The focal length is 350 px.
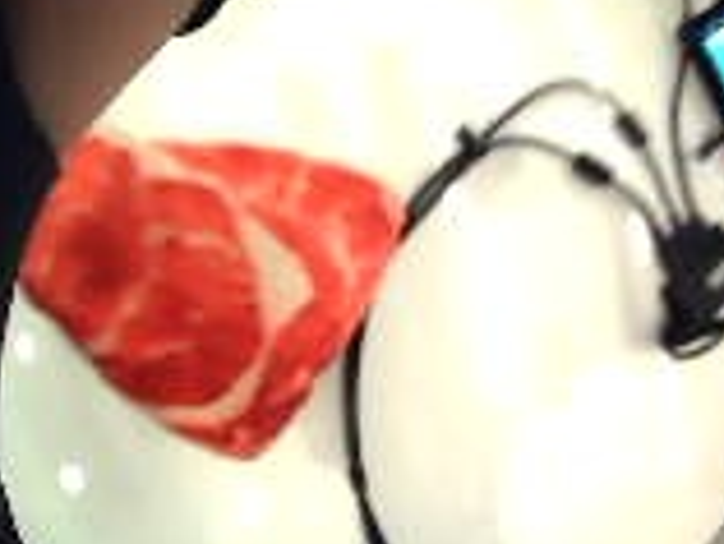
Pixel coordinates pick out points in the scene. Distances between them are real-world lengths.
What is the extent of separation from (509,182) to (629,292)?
3.67 inches

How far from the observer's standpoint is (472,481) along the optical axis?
156 mm

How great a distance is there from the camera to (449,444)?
0.16 metres

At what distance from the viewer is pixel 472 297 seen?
0.512 ft

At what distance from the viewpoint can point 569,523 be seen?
0.503ft

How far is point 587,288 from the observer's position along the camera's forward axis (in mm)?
155

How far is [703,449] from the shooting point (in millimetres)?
150

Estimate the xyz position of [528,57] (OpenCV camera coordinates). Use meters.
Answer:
(0.084, -0.118, 0.155)

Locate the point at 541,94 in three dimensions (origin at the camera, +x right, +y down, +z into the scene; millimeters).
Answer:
(91, -96, 156)

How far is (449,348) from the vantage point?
0.16m

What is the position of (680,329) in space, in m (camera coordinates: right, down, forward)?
(0.180, 0.034, 0.145)

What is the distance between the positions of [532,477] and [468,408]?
60 mm

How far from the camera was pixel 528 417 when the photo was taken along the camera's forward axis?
0.16 metres

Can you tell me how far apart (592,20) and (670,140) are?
3.65 inches

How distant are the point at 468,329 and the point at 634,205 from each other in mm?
119

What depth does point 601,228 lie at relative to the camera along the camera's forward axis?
155 mm

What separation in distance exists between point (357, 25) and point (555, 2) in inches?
4.77

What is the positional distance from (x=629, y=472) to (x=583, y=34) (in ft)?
0.90
